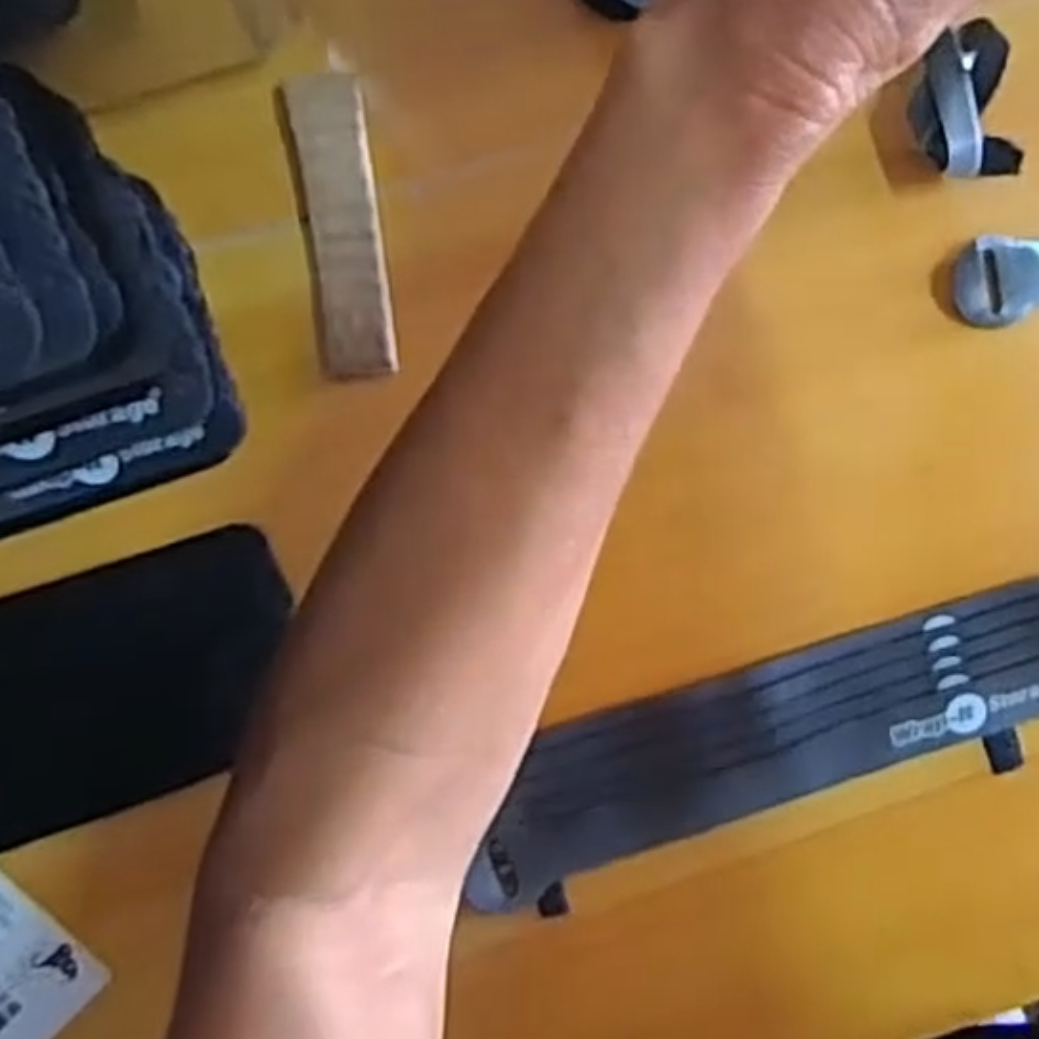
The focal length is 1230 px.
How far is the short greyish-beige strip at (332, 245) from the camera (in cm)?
35.7
